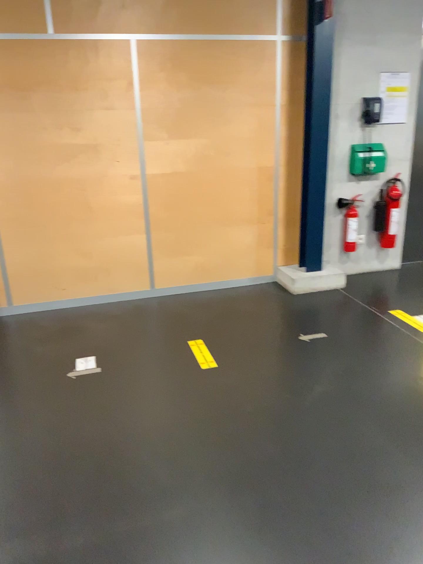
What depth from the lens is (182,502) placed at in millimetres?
1892

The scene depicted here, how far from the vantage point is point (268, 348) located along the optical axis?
10.3 ft

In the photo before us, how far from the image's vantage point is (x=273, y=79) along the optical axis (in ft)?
12.5

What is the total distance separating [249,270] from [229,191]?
2.49 feet

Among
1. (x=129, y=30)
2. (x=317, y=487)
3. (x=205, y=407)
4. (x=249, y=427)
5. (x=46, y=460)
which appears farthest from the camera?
(x=129, y=30)

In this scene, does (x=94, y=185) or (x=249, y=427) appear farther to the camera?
(x=94, y=185)

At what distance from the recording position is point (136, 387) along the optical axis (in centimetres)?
272

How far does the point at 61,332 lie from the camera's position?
3.48 metres

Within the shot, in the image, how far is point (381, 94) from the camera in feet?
13.2

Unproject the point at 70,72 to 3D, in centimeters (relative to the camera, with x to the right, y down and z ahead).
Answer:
(-102, -148, 342)

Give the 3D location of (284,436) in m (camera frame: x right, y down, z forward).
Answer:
(0.36, 0.78, 2.27)

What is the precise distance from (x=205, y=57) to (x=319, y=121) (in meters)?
1.04

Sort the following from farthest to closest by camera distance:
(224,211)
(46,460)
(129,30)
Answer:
1. (224,211)
2. (129,30)
3. (46,460)

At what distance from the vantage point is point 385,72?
156 inches

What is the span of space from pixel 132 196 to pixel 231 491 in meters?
2.53

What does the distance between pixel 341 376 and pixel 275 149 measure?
81.7 inches

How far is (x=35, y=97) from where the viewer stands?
134 inches

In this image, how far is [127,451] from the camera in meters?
2.19

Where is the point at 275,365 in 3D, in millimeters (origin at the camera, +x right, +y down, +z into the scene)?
(405, 561, 2920)

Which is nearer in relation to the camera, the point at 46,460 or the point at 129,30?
the point at 46,460

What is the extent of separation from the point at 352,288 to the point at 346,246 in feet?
1.35

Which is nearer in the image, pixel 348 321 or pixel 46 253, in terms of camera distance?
pixel 348 321

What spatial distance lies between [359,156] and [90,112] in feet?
7.47
